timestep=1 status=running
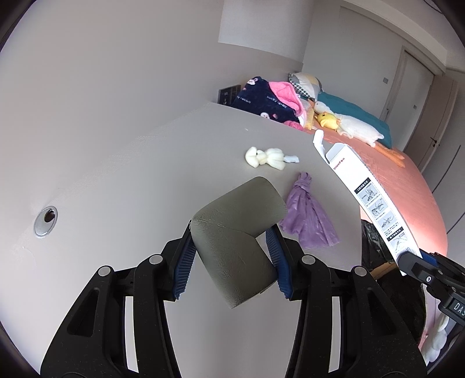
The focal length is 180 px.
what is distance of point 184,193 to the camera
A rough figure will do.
264 mm
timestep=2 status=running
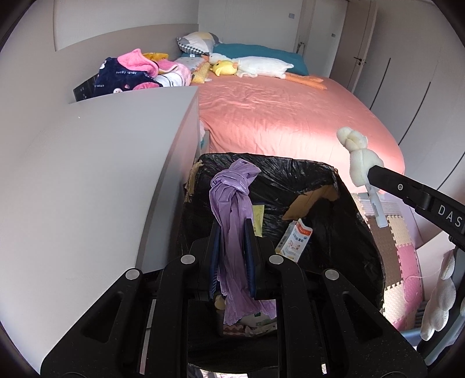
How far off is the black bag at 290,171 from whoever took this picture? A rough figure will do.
382 mm
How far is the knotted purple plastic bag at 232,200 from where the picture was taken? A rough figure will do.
130 mm
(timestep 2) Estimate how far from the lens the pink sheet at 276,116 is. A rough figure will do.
900 mm
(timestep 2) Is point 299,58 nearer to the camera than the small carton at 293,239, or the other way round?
The small carton at 293,239
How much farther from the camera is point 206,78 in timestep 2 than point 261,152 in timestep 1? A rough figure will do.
850 mm
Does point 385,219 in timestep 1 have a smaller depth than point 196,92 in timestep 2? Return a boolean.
True
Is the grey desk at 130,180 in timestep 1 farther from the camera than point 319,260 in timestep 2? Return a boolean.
False
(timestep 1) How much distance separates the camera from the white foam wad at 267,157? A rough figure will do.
329 mm
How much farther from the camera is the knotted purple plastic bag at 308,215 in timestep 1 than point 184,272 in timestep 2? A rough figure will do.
175 mm
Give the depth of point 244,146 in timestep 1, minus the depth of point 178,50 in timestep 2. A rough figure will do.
-1005 mm
